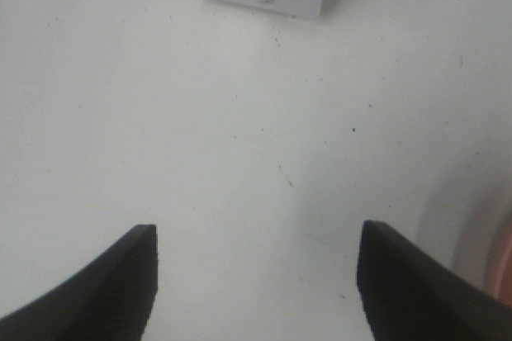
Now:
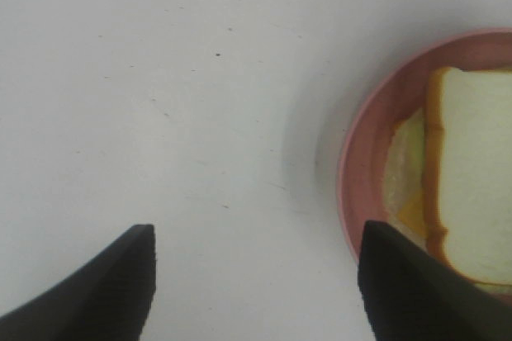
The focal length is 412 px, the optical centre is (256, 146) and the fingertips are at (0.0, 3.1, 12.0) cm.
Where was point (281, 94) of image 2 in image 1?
[419, 181]
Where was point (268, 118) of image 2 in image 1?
[402, 205]
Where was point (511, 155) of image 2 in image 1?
out of view
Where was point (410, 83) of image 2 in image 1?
out of view
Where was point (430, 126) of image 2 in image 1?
out of view
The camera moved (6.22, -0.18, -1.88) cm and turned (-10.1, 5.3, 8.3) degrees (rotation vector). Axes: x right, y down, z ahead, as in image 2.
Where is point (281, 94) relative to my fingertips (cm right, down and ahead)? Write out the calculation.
In image 1: (419, 181)
Lens distortion: small
Without the rotation = (419, 181) rotated by (10.1, -5.3, -8.3) degrees = (375, 88)
Disparity in x = 375 - 281 = 94 px
Pixels from centre = 375 - 256 = 119 px
Depth = (focal length · move right - pixels from centre · move ahead) / disparity = (412 · 6.22 - 119 · (-1.88)) / 94 = (2562.64 - (-223.72)) / 94 = 2786.36 / 94 = 29.6 cm
Right of the camera = (x - centre x) · depth / focal length = (281 - 256) · 29.6 / 412 = 1.8 cm
Down from the camera = (y - centre y) · depth / focal length = (94 - 146) · 29.6 / 412 = -3.7 cm
From the fingertips = (right, down, depth) - fingertips = (1.8, -3.7, 29.6) - (0.0, 3.1, 12.0) = (1.8, -6.8, 17.6) cm
Would closing now pinch that exact spot? no
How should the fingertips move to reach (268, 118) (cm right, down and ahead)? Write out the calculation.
In image 1: (402, 205)
Lens distortion: small
Without the rotation = (402, 205) rotated by (10.1, -5.3, -8.3) degrees = (361, 113)
Disparity in x = 361 - 268 = 93 px
Pixels from centre = 361 - 256 = 105 px
Depth = (focal length · move right - pixels from centre · move ahead) / disparity = (412 · 6.22 - 105 · (-1.88)) / 93 = (2562.64 - (-197.4)) / 93 = 2760.04 / 93 = 29.7 cm
Right of the camera = (x - centre x) · depth / focal length = (268 - 256) · 29.7 / 412 = 0.9 cm
Down from the camera = (y - centre y) · depth / focal length = (118 - 146) · 29.7 / 412 = -2.0 cm
From the fingertips = (right, down, depth) - fingertips = (0.9, -2.0, 29.7) - (0.0, 3.1, 12.0) = (0.9, -5.1, 17.7) cm
Would closing now pinch that exact spot? no
